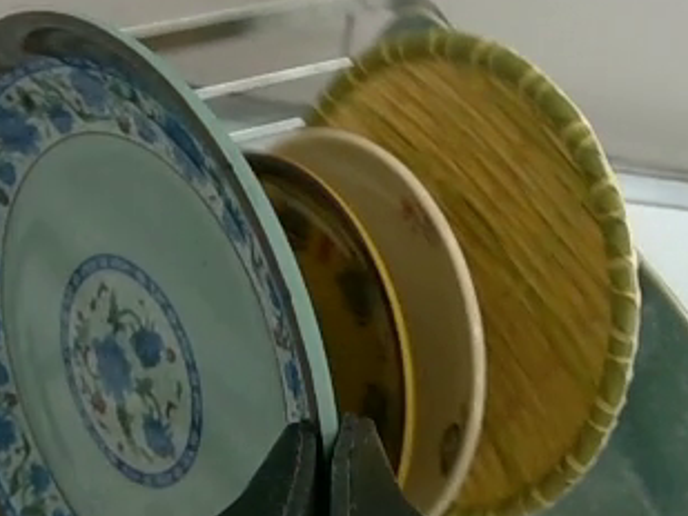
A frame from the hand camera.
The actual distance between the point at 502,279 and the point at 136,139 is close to 155 millimetres.
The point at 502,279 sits 294 millimetres from the camera.
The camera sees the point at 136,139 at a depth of 173 millimetres.
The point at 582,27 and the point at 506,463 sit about 268 millimetres from each other.
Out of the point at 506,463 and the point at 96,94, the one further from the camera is the point at 506,463.
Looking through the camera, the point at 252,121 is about 479 millimetres away.
